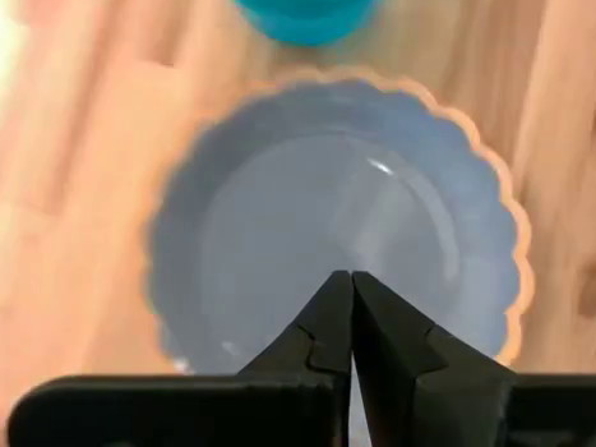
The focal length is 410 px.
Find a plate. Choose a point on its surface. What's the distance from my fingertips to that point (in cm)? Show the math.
Where the fingertips would meet: at (357, 293), depth ≈ 11.0 cm
Plate: at (340, 178), depth ≈ 25.3 cm
Ahead = object depth - fingertip depth = 25.3 - 11.0 = 14.3 cm
Right of the fingertips ≈ 0.2 cm
Down from the fingertips ≈ -4.5 cm
Total distance = √(ahead² + right² + down²) = √(14.3² + 0.2² + (-4.5)²) = 15.0 cm
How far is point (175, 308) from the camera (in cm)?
24.1
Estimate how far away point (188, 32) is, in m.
0.268
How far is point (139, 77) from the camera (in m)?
0.265
